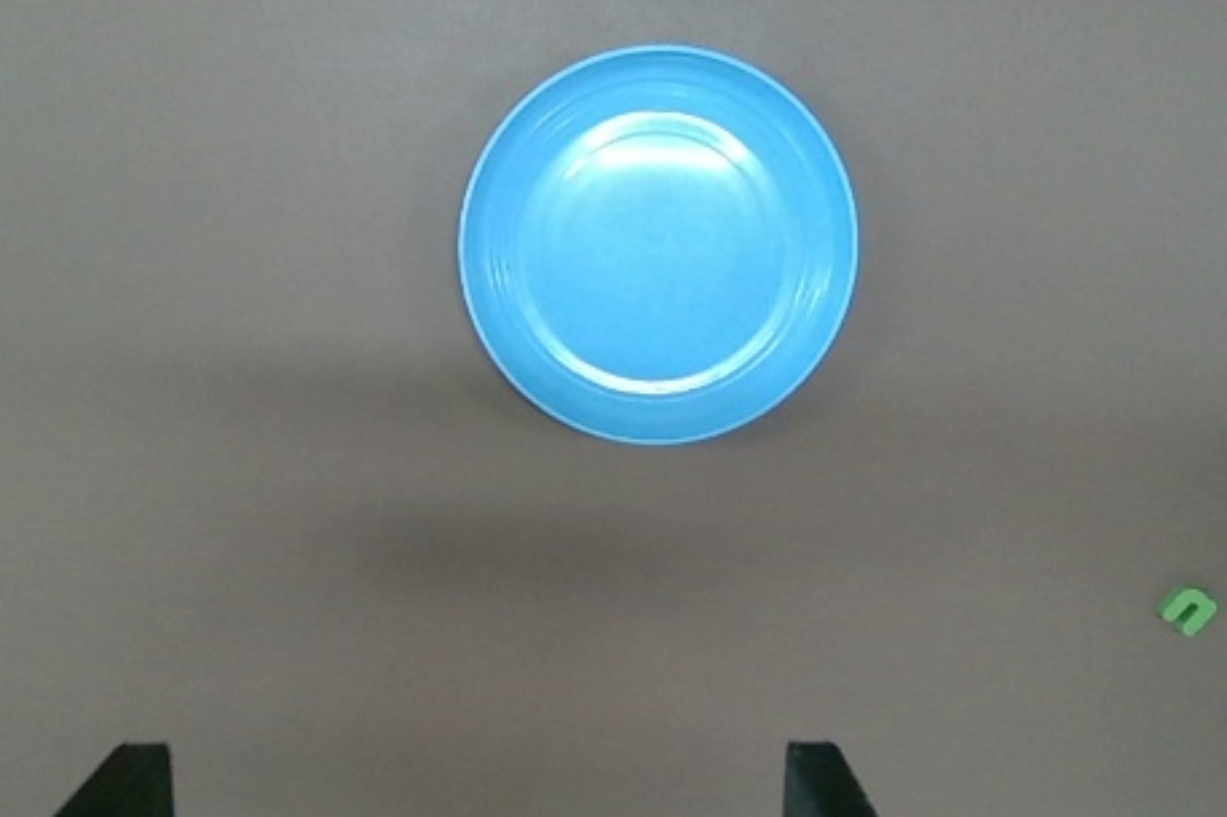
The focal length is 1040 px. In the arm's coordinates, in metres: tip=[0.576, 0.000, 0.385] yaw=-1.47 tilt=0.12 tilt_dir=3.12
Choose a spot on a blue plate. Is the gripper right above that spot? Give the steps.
Blue plate: pixel (660, 229)
Spot straight below the gripper: (537, 341)
Error right in the image ≈ 0.063 m
Error up in the image ≈ 0.056 m
Image right, in the arm's axes = (cos(yaw), sin(yaw)) = (cos(-1.47), sin(-1.47)) = (0.101, -0.995)
Image up, in the arm's axes = (-sin(yaw), cos(yaw)) = (0.995, 0.101)
Move = error right * image right + error up * image up = 0.063 * (0.101, -0.995) + 0.056 * (0.995, 0.101) = (0.062, -0.057) m
Target = tip + move = (0.576, 0.000) + (0.062, -0.057) = (0.638, -0.057) m
Length of the move = sqrt(0.062^2 + (-0.057)^2) = 0.084 m
Lined up (within 0.02 m)? 0.084 >= 0.02, so no
